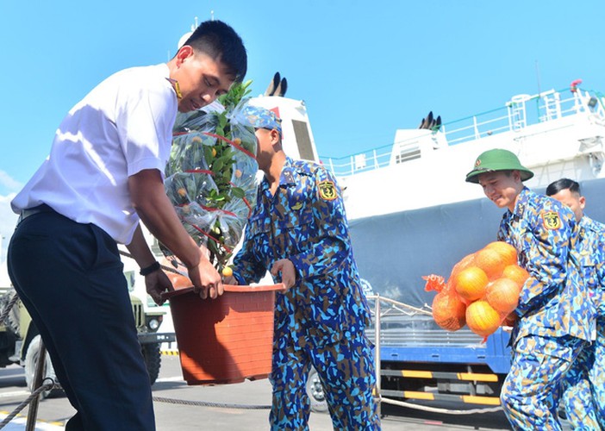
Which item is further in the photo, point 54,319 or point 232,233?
point 232,233

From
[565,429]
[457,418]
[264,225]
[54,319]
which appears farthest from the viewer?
[457,418]

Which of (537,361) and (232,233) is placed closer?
(232,233)

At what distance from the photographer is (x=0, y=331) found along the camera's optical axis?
11484 millimetres

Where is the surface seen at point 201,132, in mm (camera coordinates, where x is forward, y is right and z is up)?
(2664, -409, 336)

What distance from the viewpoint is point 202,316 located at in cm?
247

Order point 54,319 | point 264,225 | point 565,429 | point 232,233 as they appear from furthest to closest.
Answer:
point 565,429 > point 264,225 > point 232,233 > point 54,319

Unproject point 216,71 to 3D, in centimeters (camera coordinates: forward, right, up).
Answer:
(224, -29, 49)

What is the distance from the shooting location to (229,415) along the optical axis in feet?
26.3

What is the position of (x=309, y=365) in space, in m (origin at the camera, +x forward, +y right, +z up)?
(3.30, 0.04, -0.75)

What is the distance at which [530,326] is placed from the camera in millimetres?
3529

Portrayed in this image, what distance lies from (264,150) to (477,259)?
1.34m

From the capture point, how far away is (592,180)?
40.7 ft

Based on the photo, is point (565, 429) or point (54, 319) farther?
point (565, 429)

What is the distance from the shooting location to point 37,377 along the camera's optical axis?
300 cm

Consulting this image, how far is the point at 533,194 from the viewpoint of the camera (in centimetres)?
382

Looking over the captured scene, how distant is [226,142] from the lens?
2.74 m

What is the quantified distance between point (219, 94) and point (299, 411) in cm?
161

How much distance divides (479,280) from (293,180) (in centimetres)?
116

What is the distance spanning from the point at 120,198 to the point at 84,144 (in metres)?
0.20

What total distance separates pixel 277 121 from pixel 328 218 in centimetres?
56

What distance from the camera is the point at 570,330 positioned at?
350 centimetres

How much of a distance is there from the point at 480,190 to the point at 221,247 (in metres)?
14.6
